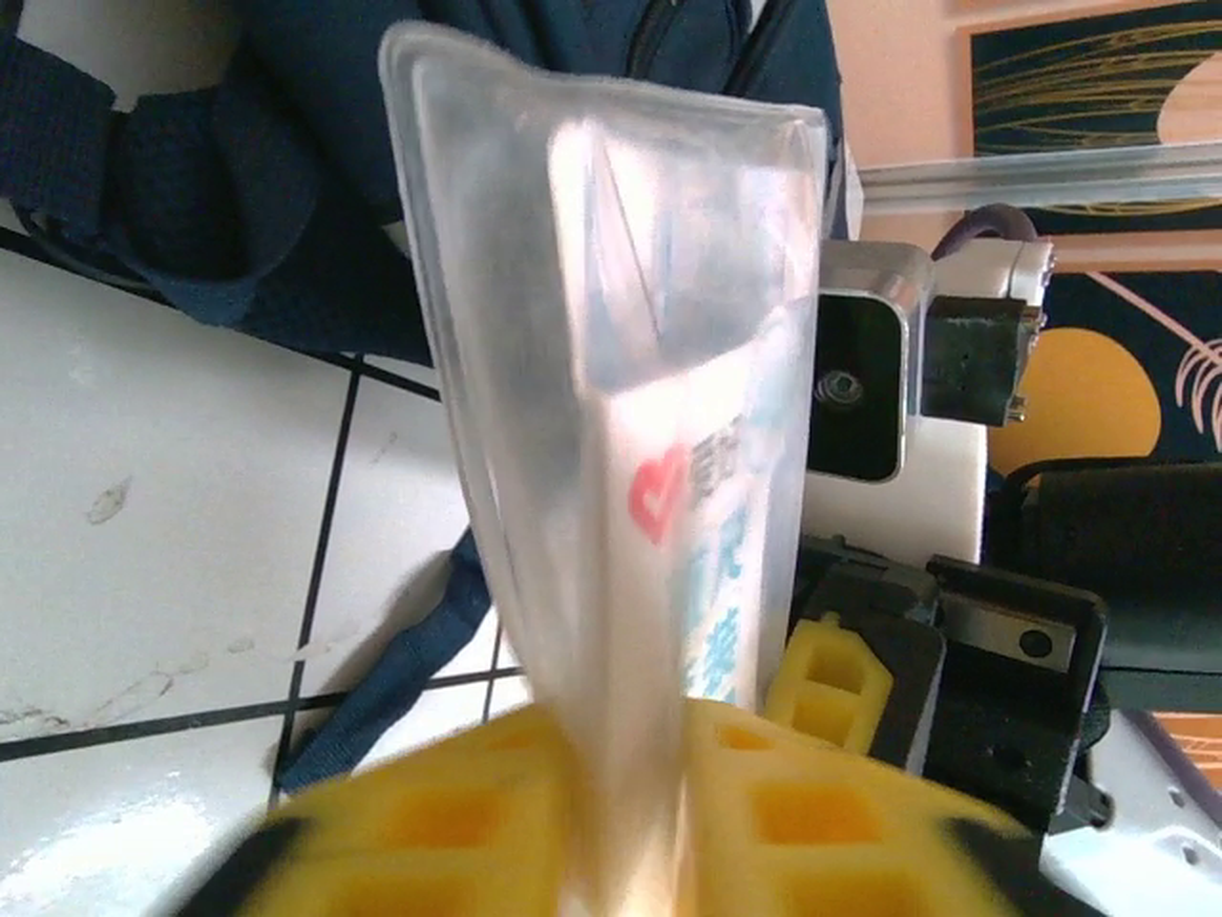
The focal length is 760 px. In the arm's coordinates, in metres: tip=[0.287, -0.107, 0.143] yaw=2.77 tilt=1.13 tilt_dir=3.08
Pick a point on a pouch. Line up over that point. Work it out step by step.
Pouch: pixel (611, 383)
Going straight down, the gripper lands at: (28, 579)
Offset right in the picture ≈ -0.005 m (as if seen from straight overhead; perspective puts the point's pixel right of the landing spot)
Offset up in the picture ≈ 0.044 m
Picture right, in the arm's axes = (cos(yaw), sin(yaw)) = (cos(2.77), sin(2.77)) = (-0.932, 0.363)
Picture up, in the arm's axes = (-sin(yaw), cos(yaw)) = (-0.363, -0.932)
Move = offset right · picture right + offset up · picture up = -0.005 · (-0.932, 0.363) + 0.044 · (-0.363, -0.932) = (-0.011, -0.043) m
Target = tip + move = (0.287, -0.107) + (-0.011, -0.043) = (0.276, -0.150) m
Length of the move = √((-0.011)² + (-0.043)²) = 0.044 m
Lined up to begin with (within 0.02 m)? 0.044 ≥ 0.02, so no
